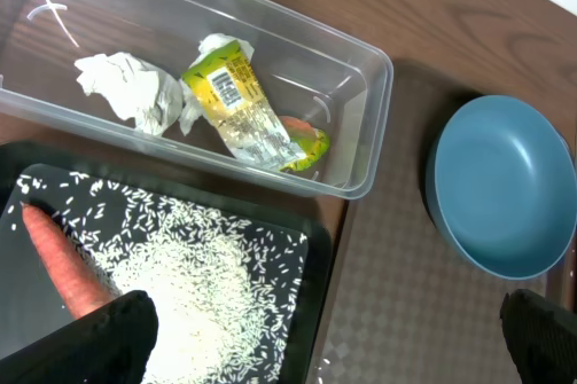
Which is closest to the pincers, the black tray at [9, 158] or the carrot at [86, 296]?
carrot
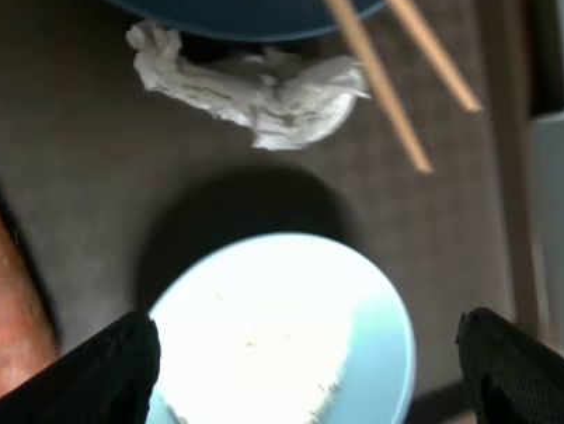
Which is closest to the pincers, the white-blue bowl at [347, 271] or the carrot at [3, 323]?
white-blue bowl
